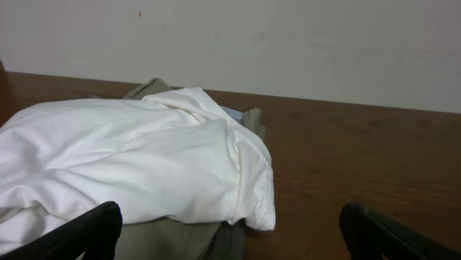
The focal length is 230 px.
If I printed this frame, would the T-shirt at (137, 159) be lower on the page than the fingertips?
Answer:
No.
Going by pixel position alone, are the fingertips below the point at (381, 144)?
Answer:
Yes.
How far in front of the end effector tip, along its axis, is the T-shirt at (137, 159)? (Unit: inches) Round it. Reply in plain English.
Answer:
The along-axis distance from the fingertips to the T-shirt at (137, 159) works out to 4 in.
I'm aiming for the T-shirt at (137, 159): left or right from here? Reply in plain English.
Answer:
To center on the T-shirt at (137, 159), the arm must translate left.
